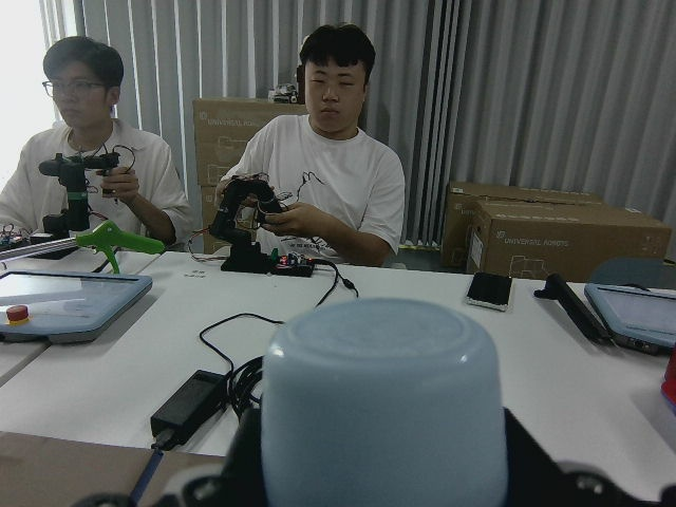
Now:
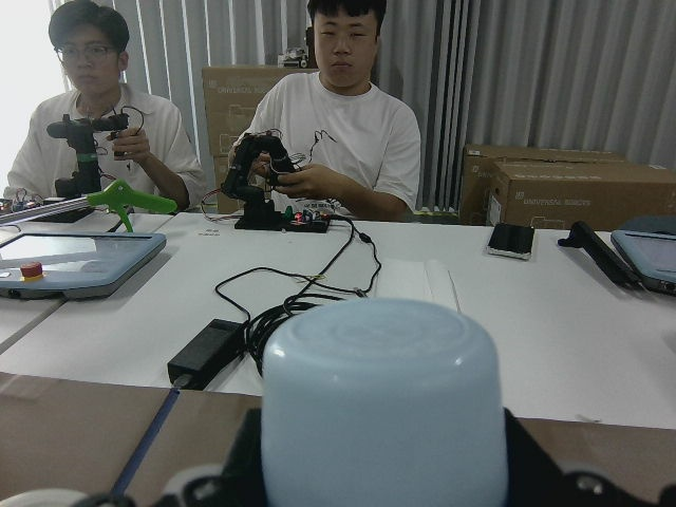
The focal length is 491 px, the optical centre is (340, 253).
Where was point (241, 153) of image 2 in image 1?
[229, 196]
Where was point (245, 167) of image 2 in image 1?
[233, 210]
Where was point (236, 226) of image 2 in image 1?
[222, 268]
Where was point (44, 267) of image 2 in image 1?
[30, 310]
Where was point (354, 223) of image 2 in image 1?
[338, 268]
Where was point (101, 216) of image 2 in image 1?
[88, 252]
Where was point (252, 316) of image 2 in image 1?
[236, 366]
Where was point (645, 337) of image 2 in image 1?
[614, 395]
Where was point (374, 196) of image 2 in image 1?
[359, 237]
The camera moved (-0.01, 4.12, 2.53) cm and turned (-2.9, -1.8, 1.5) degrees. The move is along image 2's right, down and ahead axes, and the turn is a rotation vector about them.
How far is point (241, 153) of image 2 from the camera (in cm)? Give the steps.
Match in image 1: (229, 196)
Lens distortion: small
Corrected for the turn = (229, 196) rotated by (2.9, 1.8, -1.5) degrees = (243, 174)
Shift in y = 174 - 153 = 21 px
Pixels from centre = 174 - 253 = -79 px
Depth = (focal length · move down - pixels from centre · move ahead) / shift = (491 · 4.12 - (-79) · 2.53) / 21 = (2022.92 - (-199.87)) / 21 = 2222.79 / 21 = 105.8 cm
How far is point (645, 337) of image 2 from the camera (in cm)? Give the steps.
Match in image 1: (614, 395)
Lens distortion: small
Corrected for the turn = (614, 395) rotated by (2.9, 1.8, -1.5) degrees = (634, 363)
Shift in y = 363 - 337 = 26 px
Pixels from centre = 363 - 253 = 110 px
Depth = (focal length · move down - pixels from centre · move ahead) / shift = (491 · 4.12 - 110 · 2.53) / 26 = (2022.92 - 278.3) / 26 = 1744.62 / 26 = 67.1 cm
